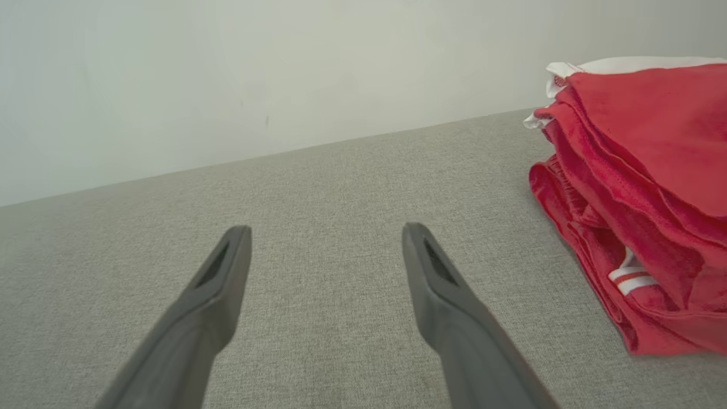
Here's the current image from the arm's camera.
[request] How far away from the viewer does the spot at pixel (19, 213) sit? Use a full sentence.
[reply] Looking through the camera, the spot at pixel (19, 213) is about 16.9 inches away.
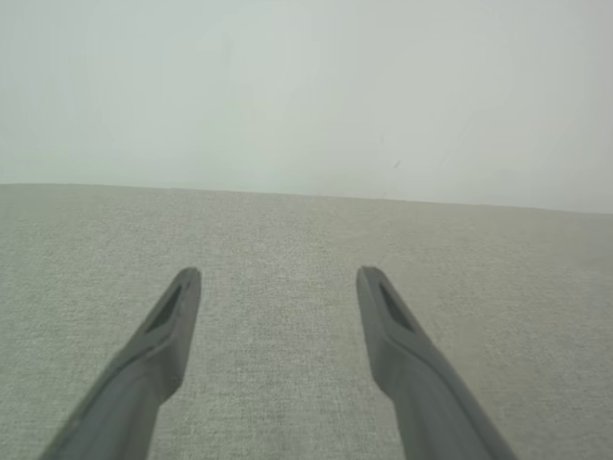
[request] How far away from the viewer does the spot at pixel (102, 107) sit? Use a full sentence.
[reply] Looking through the camera, the spot at pixel (102, 107) is about 21.2 inches away.
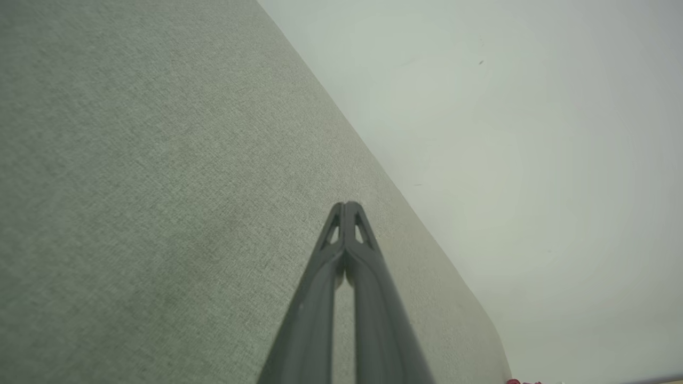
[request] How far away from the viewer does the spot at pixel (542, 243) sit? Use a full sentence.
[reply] Looking through the camera, the spot at pixel (542, 243) is about 27.5 inches away.
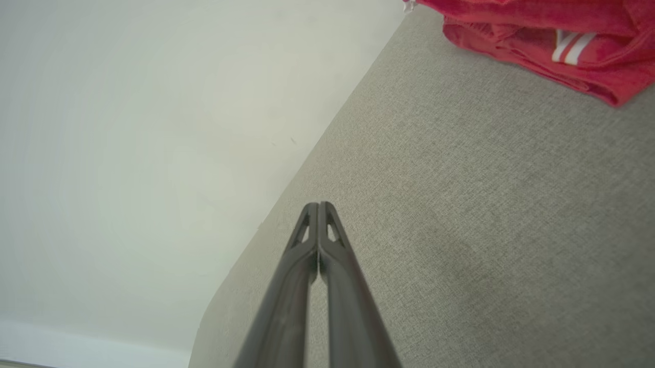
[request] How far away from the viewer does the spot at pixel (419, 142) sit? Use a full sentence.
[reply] Looking through the camera, the spot at pixel (419, 142) is about 9.0 inches away.
